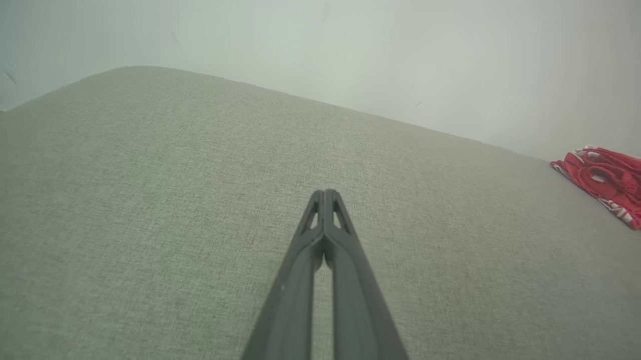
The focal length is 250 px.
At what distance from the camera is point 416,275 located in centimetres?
19.4

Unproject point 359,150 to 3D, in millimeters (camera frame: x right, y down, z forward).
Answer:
(50, -52, 309)

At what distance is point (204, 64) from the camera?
0.562 meters

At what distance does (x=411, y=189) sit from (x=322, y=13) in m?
0.463

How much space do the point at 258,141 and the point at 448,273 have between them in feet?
0.760

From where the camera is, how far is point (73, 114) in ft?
0.823

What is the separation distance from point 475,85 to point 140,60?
0.821 meters

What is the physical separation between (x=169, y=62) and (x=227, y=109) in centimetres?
38.9

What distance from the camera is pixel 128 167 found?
0.206 m

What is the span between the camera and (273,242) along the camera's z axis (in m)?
0.186

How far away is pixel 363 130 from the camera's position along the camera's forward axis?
0.364m

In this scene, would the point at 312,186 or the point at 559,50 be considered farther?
the point at 559,50

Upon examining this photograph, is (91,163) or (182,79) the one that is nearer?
(91,163)

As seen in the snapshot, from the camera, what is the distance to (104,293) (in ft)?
0.448

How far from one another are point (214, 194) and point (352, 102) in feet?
1.658

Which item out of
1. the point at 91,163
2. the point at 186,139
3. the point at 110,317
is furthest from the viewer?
the point at 186,139

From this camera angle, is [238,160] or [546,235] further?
[546,235]

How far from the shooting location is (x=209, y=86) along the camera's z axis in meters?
0.376

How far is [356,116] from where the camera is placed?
41.3cm

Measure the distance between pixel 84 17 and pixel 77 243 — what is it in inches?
25.96

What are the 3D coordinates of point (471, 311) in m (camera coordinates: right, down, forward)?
(0.118, 0.095, 0.183)

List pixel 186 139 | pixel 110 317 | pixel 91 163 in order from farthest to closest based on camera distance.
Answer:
1. pixel 186 139
2. pixel 91 163
3. pixel 110 317

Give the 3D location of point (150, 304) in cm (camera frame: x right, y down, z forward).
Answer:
(-10.2, 6.9, 14.0)
